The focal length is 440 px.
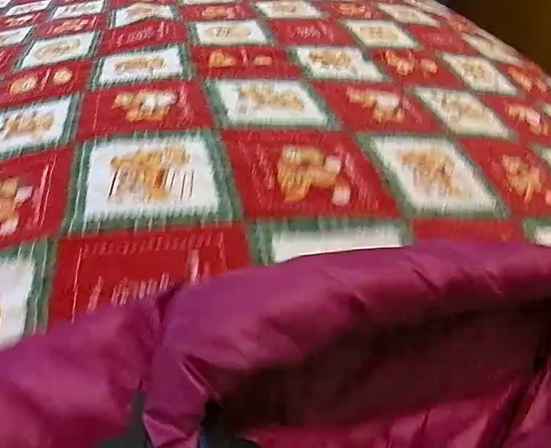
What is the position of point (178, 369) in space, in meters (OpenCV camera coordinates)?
(-0.024, 0.037, 0.106)

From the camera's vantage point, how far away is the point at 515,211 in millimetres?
287

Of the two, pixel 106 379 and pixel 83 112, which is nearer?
pixel 106 379

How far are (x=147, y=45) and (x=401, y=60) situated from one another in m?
0.276

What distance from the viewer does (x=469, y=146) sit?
13.42 inches

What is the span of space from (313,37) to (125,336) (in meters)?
0.438

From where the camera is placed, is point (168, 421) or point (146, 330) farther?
point (146, 330)

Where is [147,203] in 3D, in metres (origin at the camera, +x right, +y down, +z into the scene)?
(-0.070, -0.012, 0.237)

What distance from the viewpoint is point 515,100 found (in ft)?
1.437

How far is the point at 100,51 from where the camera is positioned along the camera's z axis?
0.416m

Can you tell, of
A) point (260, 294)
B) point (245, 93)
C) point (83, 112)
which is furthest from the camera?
point (245, 93)

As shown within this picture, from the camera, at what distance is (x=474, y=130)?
36.5 centimetres

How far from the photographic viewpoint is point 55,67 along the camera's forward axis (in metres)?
0.383

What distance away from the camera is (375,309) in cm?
13.2

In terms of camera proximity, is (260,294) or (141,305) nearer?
(260,294)

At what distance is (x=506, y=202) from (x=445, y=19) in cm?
49.1

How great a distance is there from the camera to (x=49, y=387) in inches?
4.65

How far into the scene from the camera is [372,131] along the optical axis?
329 millimetres

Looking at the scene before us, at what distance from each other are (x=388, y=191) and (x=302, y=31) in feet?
1.002

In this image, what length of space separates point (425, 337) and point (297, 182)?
141 millimetres

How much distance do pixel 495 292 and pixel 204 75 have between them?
0.305m

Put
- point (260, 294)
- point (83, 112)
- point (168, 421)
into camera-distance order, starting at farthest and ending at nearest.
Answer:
point (83, 112) → point (260, 294) → point (168, 421)

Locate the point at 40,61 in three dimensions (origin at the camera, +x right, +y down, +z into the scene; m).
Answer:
(-0.237, -0.183, 0.398)
